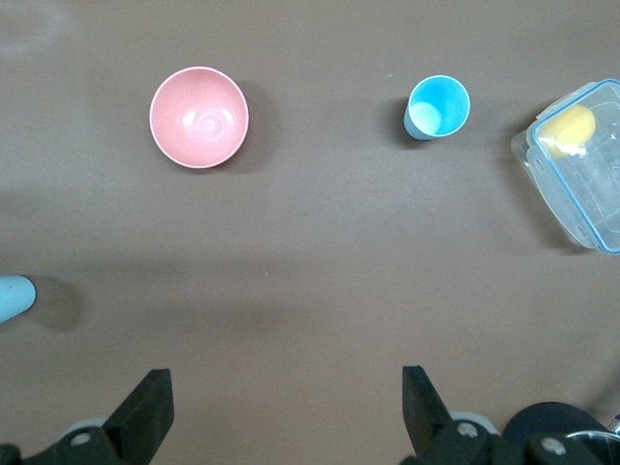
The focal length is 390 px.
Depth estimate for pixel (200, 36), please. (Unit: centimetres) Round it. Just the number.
57

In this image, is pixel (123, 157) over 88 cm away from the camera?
no

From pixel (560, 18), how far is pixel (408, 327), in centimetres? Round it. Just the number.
49

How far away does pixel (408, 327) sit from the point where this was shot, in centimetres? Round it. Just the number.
58

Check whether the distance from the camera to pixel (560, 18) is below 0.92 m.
yes

